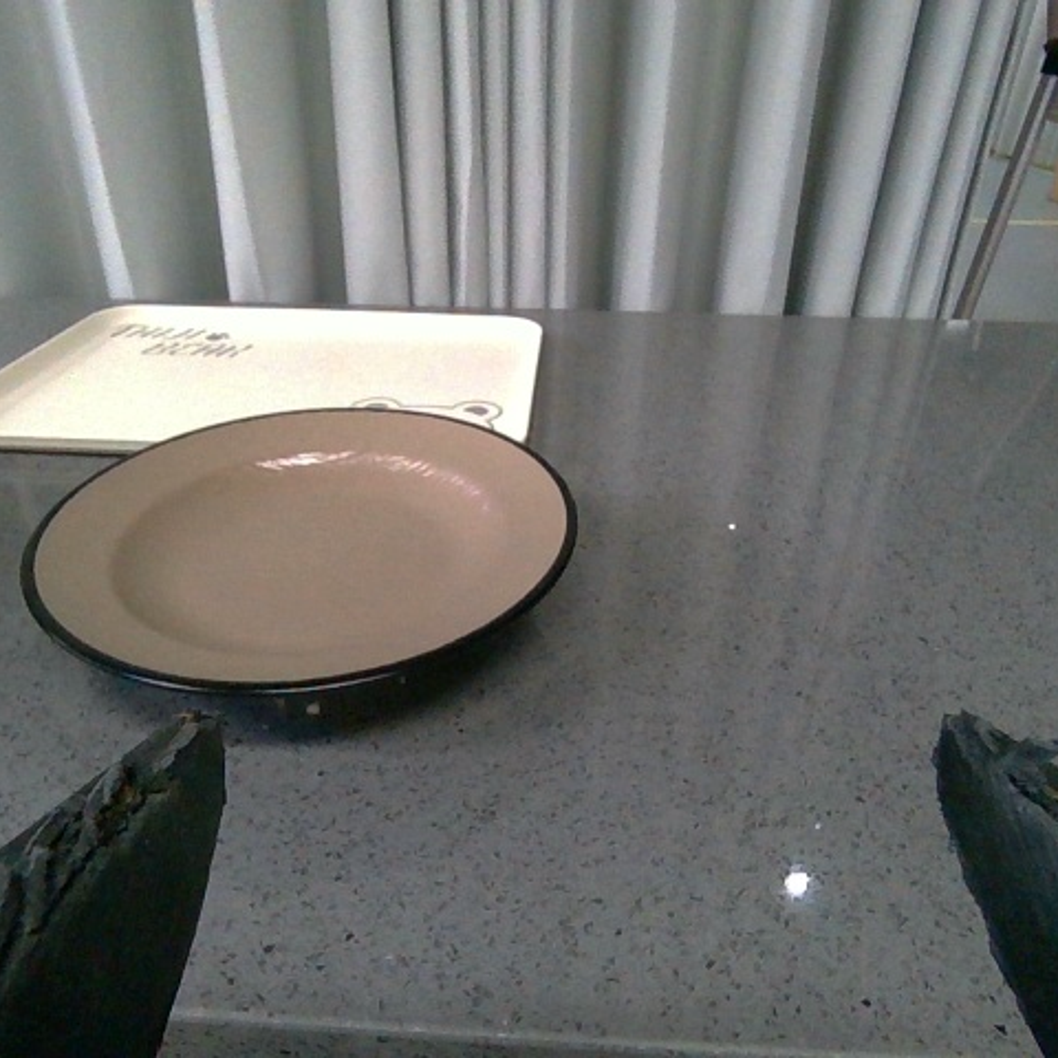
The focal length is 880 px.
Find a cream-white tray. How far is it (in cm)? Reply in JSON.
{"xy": [133, 375], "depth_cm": 65.0}
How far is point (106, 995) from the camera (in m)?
0.078
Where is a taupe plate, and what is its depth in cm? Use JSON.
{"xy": [300, 549], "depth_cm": 40.3}
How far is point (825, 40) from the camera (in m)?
0.683
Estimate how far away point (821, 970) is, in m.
0.245
